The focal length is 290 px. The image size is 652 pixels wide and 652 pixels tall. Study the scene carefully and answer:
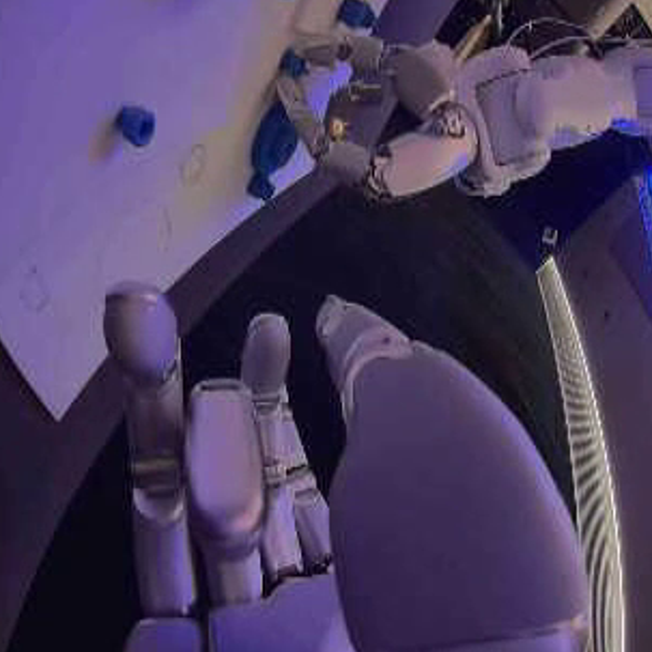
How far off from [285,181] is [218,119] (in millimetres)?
186

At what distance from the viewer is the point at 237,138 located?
21.1cm

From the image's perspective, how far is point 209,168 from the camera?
0.661 ft

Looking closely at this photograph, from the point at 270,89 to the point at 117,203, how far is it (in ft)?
0.439

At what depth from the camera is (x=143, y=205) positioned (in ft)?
0.514

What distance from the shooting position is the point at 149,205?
0.532 ft

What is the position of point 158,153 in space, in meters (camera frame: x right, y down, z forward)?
(-0.095, -0.082, 0.146)

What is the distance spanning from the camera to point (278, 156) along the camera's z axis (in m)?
0.254

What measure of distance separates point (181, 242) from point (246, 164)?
7.8 centimetres

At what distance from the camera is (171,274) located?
8.98 inches

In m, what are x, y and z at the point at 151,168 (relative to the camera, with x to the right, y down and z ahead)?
(-0.100, -0.076, 0.148)

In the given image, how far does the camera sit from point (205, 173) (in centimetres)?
19.9

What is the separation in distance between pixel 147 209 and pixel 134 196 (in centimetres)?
1.7

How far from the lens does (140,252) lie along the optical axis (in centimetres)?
17.7

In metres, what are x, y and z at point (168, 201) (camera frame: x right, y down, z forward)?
(-0.105, -0.070, 0.178)

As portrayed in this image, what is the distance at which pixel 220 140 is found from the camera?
0.194m
